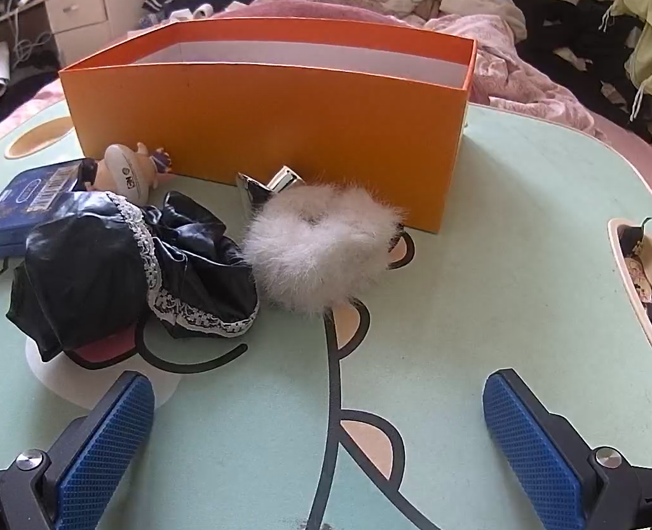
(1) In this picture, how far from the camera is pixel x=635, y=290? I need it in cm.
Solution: The depth is 13.9 centimetres.
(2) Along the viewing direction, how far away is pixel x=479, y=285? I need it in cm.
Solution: About 14.5 centimetres from the camera.
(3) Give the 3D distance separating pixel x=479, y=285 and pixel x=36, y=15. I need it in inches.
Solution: Around 82.5 inches, point to point.
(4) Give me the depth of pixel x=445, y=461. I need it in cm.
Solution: About 9.7 centimetres.
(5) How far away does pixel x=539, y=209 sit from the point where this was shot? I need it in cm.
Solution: Its depth is about 18.2 centimetres.
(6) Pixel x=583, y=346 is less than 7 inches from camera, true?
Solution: yes
